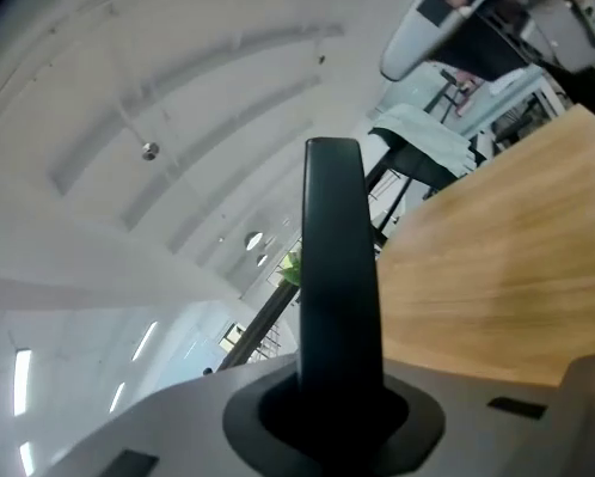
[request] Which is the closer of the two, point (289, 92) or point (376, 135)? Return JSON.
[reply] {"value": "point (376, 135)"}
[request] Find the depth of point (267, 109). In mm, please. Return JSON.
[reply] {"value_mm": 3547}
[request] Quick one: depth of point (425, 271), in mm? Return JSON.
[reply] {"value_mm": 368}
